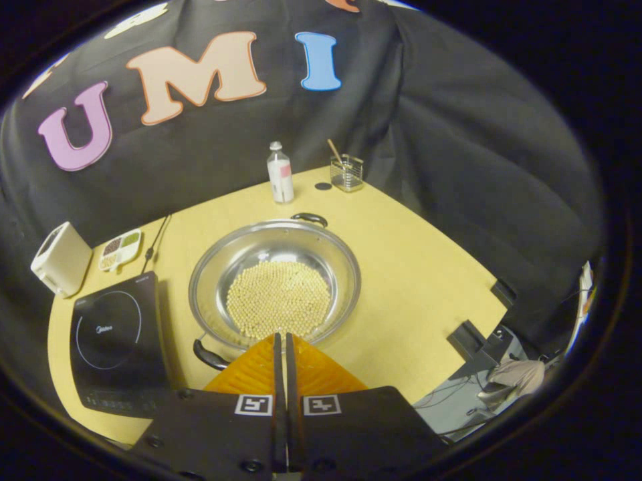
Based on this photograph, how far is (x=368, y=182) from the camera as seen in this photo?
94.8 centimetres

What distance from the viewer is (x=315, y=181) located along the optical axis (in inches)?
27.10

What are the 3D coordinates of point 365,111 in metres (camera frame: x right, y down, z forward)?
(0.200, -0.565, 0.687)

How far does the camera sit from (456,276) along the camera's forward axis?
391 mm

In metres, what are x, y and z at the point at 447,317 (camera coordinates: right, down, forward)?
(0.241, 0.154, 0.322)

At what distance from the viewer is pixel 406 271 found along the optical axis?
407 mm

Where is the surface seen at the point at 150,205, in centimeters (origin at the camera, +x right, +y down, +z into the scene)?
(-52.1, -13.2, 50.4)

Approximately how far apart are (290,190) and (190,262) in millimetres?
333

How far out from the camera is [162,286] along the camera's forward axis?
1.192 ft

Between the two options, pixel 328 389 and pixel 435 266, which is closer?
pixel 328 389

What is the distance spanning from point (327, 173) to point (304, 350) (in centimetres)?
71.4

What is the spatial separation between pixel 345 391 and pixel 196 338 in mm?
328

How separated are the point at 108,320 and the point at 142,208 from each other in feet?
1.407

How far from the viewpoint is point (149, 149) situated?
0.398 m

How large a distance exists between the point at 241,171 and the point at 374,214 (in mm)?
433

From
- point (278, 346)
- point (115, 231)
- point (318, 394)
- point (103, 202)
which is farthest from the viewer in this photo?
point (115, 231)

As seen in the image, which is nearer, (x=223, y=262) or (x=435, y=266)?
(x=223, y=262)

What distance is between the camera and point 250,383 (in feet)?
0.249

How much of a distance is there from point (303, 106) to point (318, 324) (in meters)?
0.685

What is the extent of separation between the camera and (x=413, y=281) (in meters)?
0.387

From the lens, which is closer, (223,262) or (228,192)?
(223,262)

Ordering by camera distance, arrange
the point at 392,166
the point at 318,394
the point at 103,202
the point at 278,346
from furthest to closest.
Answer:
the point at 392,166 > the point at 103,202 > the point at 278,346 > the point at 318,394

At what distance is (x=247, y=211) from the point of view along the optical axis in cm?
56.8
